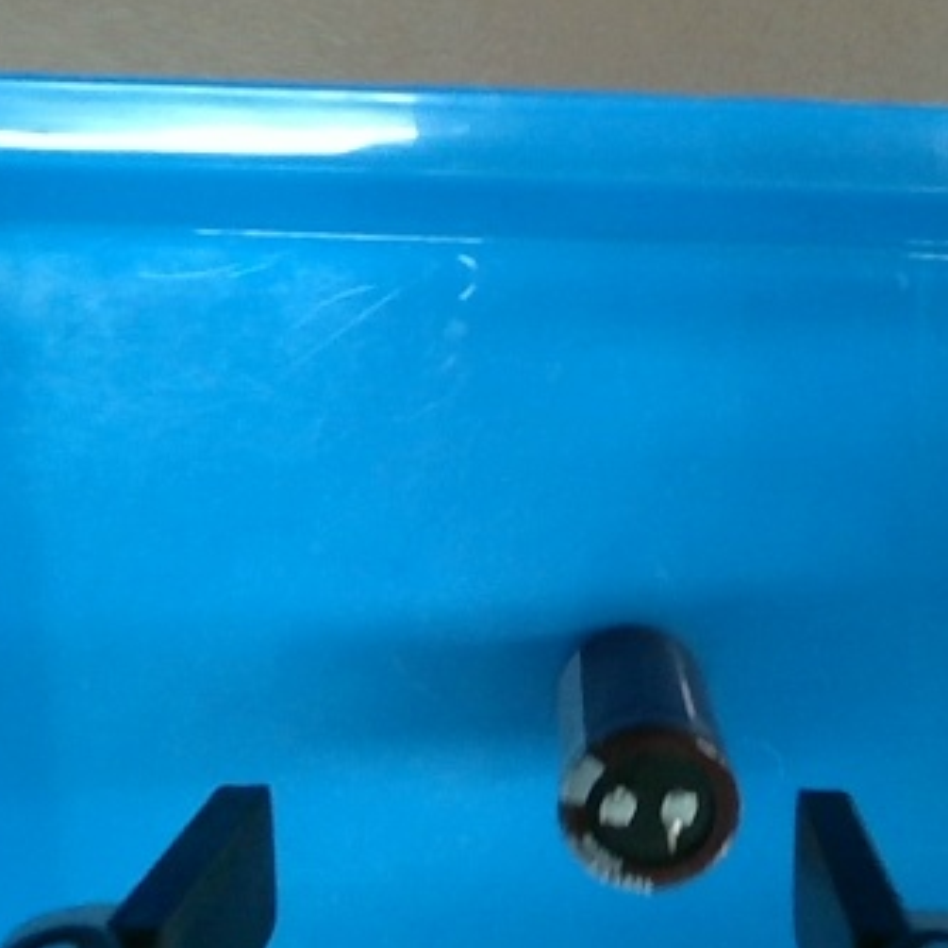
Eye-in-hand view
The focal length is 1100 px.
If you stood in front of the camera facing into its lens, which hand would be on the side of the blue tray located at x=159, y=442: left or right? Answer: right
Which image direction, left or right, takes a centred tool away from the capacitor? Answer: left
